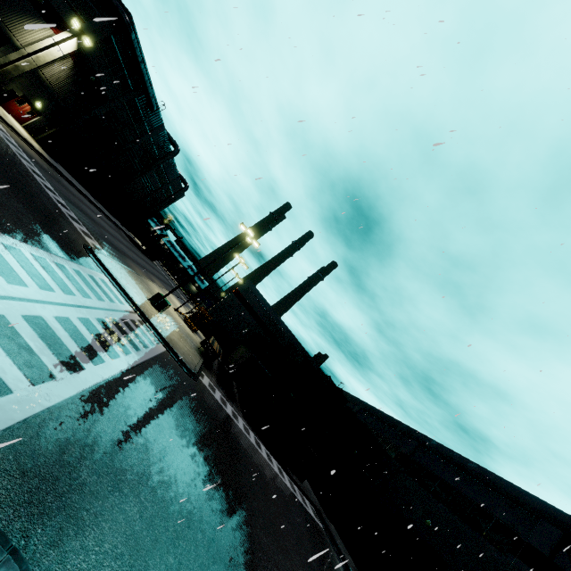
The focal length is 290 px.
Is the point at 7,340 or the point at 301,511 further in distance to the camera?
the point at 301,511

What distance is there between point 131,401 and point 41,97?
36.0 meters

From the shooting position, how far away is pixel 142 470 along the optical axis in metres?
6.86

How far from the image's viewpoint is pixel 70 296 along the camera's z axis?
10.5 meters

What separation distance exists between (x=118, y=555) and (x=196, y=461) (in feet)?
18.1

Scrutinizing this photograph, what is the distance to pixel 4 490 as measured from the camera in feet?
12.7

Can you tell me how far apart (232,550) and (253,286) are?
38.9 meters

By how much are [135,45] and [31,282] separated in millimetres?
32774

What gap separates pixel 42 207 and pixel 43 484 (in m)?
16.6

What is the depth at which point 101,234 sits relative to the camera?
27.6 m

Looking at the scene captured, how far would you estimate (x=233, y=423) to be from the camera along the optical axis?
19469 mm

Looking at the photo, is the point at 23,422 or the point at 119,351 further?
the point at 119,351

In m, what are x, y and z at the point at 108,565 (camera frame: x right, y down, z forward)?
(-2.74, 4.33, 4.42)

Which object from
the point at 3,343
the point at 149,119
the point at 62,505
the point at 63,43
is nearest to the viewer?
the point at 62,505

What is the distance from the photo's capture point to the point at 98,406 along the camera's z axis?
715cm

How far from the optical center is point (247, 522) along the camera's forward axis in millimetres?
10062

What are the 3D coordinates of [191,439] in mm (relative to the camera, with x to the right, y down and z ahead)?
(-3603, 5892, 10930)

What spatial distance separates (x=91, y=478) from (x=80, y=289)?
893 cm

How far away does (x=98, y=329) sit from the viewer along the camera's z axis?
10.6m

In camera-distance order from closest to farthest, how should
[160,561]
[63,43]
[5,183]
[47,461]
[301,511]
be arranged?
[47,461] < [160,561] < [5,183] < [301,511] < [63,43]

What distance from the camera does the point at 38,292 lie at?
8617mm

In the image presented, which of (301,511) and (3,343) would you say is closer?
(3,343)

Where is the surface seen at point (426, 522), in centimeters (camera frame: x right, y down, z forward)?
(957, 1602, 1931)
